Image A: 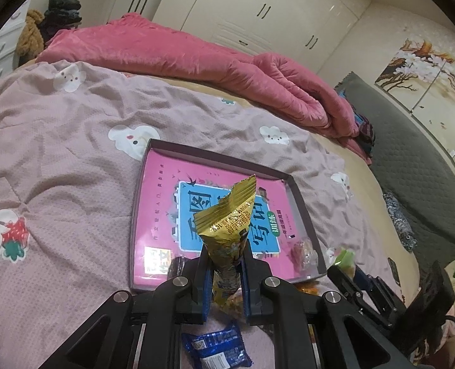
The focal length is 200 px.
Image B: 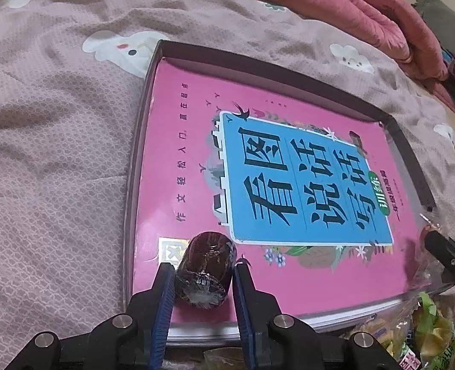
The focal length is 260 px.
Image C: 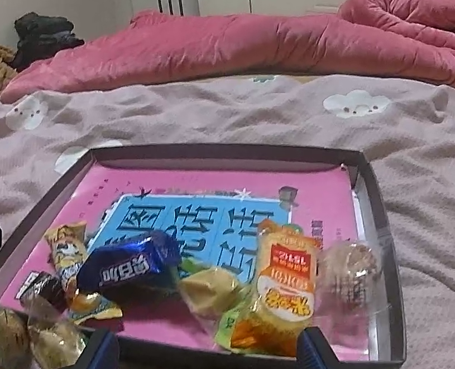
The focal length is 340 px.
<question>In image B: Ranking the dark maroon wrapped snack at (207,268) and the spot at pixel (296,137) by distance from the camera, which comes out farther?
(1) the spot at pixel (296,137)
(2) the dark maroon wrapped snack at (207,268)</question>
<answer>(1) the spot at pixel (296,137)</answer>
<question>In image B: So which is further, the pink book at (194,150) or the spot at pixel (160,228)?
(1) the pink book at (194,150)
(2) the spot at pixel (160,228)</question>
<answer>(1) the pink book at (194,150)</answer>
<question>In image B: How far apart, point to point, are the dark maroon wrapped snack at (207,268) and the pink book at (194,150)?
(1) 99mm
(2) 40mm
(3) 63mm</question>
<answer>(1) 99mm</answer>
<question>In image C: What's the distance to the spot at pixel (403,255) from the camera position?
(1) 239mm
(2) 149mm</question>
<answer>(1) 239mm</answer>
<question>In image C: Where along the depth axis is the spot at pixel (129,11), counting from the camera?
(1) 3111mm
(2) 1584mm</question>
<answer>(1) 3111mm</answer>
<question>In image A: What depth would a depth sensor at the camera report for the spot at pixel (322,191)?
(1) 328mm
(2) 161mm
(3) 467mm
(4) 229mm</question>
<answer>(3) 467mm</answer>
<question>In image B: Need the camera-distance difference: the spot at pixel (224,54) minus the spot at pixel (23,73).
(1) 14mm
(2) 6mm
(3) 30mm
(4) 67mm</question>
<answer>(4) 67mm</answer>
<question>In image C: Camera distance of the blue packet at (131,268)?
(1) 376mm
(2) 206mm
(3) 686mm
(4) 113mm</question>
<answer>(2) 206mm</answer>
